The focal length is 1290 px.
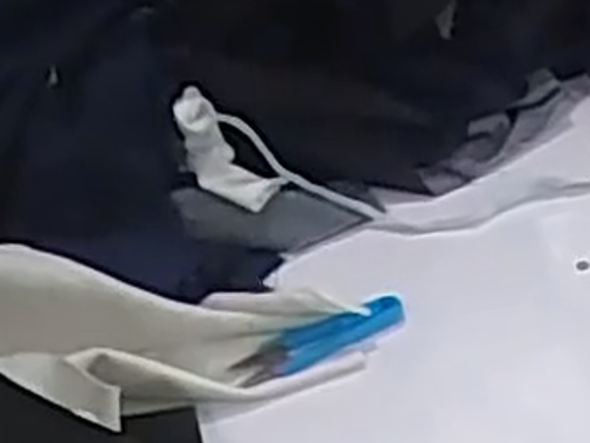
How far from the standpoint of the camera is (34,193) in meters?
0.872

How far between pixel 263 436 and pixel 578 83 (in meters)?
0.450

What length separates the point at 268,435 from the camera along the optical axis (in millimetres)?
765

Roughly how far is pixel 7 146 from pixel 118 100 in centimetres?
7.9

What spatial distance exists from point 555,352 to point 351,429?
0.459 feet

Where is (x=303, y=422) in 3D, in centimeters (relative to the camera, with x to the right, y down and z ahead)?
(0.5, 12.1, 77.4)

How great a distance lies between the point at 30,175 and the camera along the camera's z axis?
34.13 inches

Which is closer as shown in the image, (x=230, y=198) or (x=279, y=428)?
(x=279, y=428)

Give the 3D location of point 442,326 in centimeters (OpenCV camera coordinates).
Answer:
(9.4, 6.8, 82.3)

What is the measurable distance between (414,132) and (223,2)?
0.568 ft

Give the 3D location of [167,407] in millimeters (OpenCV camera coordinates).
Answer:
(-76, 111, 779)

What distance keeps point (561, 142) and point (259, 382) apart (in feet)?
1.120

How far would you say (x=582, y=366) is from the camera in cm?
78.6

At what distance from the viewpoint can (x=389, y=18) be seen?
96.2cm

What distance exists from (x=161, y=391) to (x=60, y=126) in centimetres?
19.9

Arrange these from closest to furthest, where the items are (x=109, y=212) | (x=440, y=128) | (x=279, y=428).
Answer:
(x=279, y=428) < (x=109, y=212) < (x=440, y=128)

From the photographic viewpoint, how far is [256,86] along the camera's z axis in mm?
942

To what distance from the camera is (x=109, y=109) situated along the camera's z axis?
880 mm

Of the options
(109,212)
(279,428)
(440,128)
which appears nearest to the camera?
(279,428)

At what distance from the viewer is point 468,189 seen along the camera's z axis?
947 mm

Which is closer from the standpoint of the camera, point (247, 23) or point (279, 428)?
point (279, 428)

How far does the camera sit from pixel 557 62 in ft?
3.434
